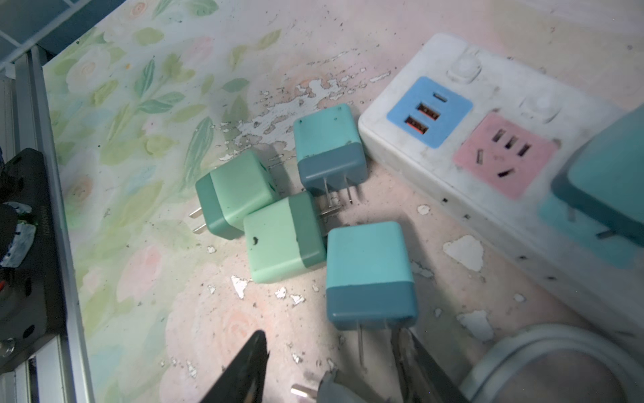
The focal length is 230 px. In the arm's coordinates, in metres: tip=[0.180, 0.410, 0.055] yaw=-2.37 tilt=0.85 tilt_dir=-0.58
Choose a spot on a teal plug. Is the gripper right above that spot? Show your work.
Teal plug: pixel (369, 276)
Going straight down, the gripper lands at: (342, 329)
Gap right in the image ≈ 0.019 m
Gap up in the image ≈ 0.024 m
Image right, in the arm's axes = (cos(yaw), sin(yaw)) = (cos(-2.37), sin(-2.37)) = (-0.717, -0.697)
Image up, in the arm's axes = (-sin(yaw), cos(yaw)) = (0.697, -0.717)
Move = gap right · image right + gap up · image up = 0.019 · (-0.717, -0.697) + 0.024 · (0.697, -0.717) = (0.003, -0.030) m
Goal = tip + move = (0.180, 0.410) + (0.003, -0.030) = (0.183, 0.380) m
Length of the move = √(0.003² + (-0.030)²) = 0.030 m
Lined up (within 0.02 m)? 0.030 ≥ 0.02, so no
